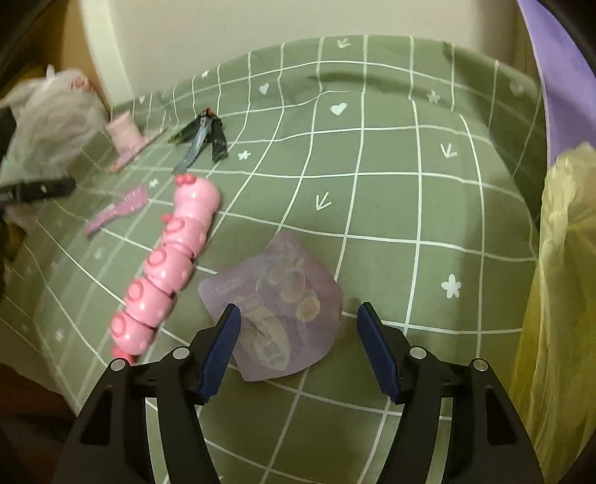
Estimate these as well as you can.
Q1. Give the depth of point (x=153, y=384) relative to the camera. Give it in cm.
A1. 5.8 centimeters

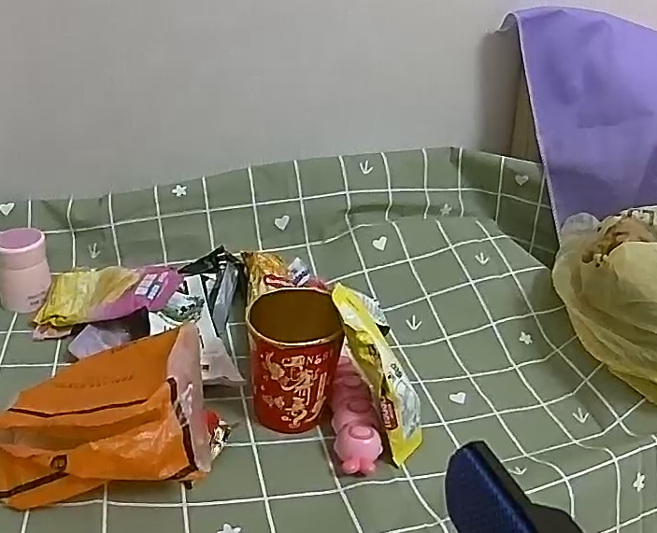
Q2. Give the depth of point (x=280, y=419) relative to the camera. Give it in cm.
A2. 37.1 centimeters

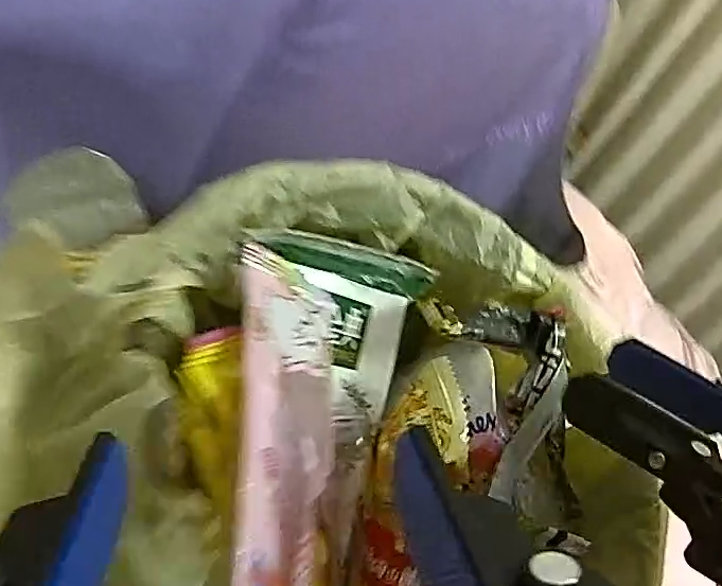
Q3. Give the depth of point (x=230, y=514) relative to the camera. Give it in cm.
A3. 17.4 centimeters

